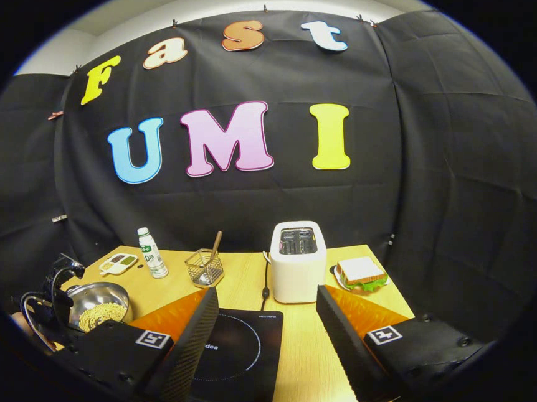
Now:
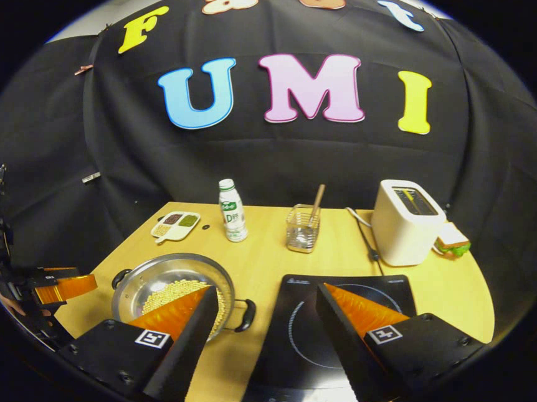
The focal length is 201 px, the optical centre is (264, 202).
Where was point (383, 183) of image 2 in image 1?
[277, 226]
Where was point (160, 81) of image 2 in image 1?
[109, 138]
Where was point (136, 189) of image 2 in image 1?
[95, 233]
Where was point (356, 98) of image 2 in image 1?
[265, 144]
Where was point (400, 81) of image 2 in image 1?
[312, 116]
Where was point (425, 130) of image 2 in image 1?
[345, 164]
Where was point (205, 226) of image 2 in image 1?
[140, 265]
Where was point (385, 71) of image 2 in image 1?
[295, 109]
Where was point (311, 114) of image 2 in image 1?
[224, 167]
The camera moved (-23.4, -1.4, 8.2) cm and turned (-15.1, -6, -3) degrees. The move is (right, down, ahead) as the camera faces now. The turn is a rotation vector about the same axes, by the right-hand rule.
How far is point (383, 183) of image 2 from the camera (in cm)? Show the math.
Same point in image 1: (277, 226)
Lens distortion: too large to triangulate
Estimated depth ≈ 49.7 cm
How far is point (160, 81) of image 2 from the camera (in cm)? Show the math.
Same point in image 1: (109, 138)
Lens distortion: too large to triangulate
Estimated depth ≈ 59.1 cm
